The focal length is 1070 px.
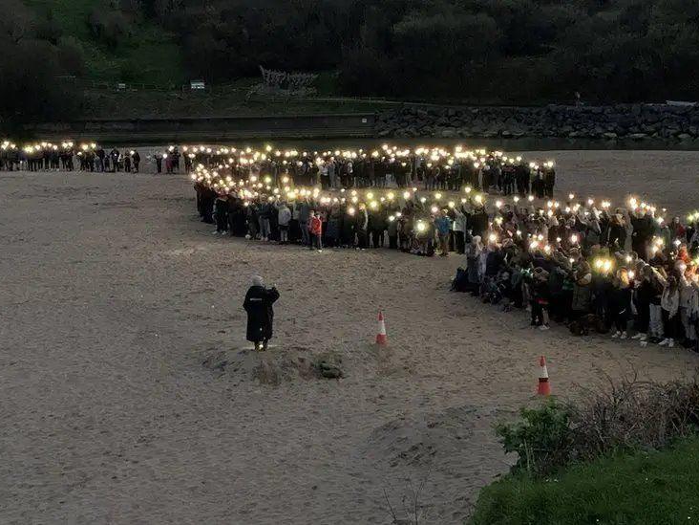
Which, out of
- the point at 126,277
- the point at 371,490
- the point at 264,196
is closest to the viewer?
the point at 371,490

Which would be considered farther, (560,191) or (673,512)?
(560,191)

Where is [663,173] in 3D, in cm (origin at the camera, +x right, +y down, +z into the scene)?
(1286, -365, 4435)

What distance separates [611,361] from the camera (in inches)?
665

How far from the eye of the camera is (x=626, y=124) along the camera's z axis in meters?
73.1

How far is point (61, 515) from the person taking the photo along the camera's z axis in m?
11.6

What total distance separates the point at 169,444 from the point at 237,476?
4.98ft

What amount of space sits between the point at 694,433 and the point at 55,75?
244ft

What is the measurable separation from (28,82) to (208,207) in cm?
4759

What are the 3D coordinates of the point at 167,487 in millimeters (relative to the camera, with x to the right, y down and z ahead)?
(-2120, 2617, 12361)

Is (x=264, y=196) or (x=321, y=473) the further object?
(x=264, y=196)

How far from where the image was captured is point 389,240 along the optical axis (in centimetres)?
2844

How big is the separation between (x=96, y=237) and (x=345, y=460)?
1985 cm

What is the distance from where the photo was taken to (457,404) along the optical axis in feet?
49.3

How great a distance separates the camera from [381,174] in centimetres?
4296

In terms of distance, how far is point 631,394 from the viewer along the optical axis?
1115 cm

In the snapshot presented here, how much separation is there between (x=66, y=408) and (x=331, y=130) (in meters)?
64.2

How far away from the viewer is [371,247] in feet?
93.2

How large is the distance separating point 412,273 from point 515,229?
2557 millimetres

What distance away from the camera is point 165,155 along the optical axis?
5680cm

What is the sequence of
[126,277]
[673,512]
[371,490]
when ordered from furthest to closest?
[126,277], [371,490], [673,512]

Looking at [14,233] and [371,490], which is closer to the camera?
[371,490]

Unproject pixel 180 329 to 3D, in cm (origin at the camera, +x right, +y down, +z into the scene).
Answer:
(-317, 125, 1982)
